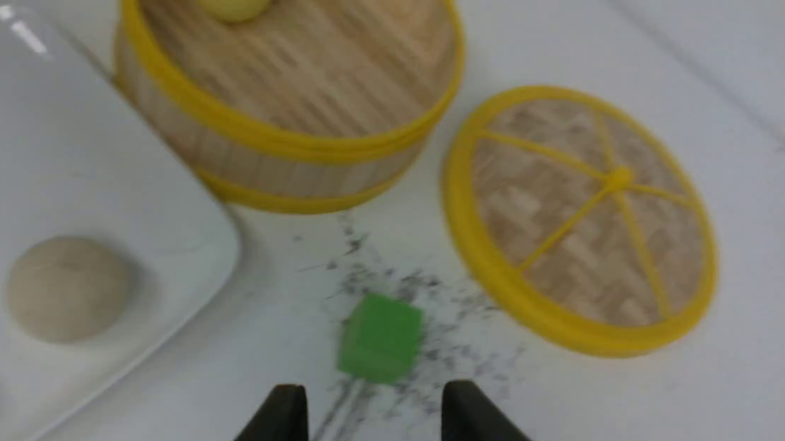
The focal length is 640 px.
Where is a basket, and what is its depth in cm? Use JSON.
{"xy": [294, 99], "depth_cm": 41.3}
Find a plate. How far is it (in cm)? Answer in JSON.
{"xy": [25, 160], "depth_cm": 36.5}
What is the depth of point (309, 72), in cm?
43.0
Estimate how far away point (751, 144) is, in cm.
59.5
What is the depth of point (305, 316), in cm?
37.2
